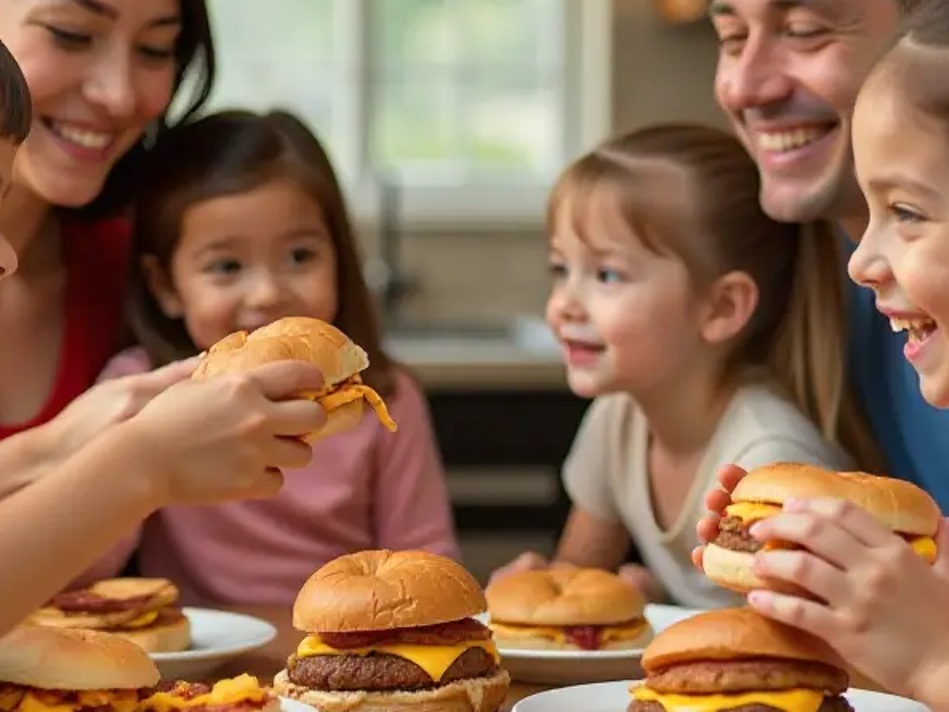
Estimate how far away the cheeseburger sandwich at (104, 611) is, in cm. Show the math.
Edges: (41, 608), (189, 645)
Physical span: about 12.7 cm
Span in the image = sqrt((189 - 41)^2 + (645 - 608)^2) = 153 px
Focal length: about 2050 px
Distance from the camera = focal length * physical span / span in the image = 2050 * 12.7 / 153 = 170.2 cm
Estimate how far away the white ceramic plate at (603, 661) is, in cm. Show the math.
Edges: (499, 656), (695, 614)
Physical span: about 16.4 cm
Span in the image = sqrt((695 - 499)^2 + (656 - 614)^2) = 200 px
Distance from the camera = focal length * physical span / span in the image = 2050 * 16.4 / 200 = 168.1 cm
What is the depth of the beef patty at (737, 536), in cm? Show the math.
Edges: (715, 534), (759, 549)
Physical span: about 3.2 cm
Span in the image = sqrt((759 - 715)^2 + (549 - 534)^2) = 46 px
Distance from the camera = focal length * physical span / span in the image = 2050 * 3.2 / 46 = 142.6 cm
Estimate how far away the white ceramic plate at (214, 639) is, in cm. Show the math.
Edges: (152, 659), (277, 632)
Physical span: about 11.1 cm
Span in the image = sqrt((277 - 152)^2 + (659 - 632)^2) = 128 px
Distance from the camera = focal length * physical span / span in the image = 2050 * 11.1 / 128 = 177.8 cm
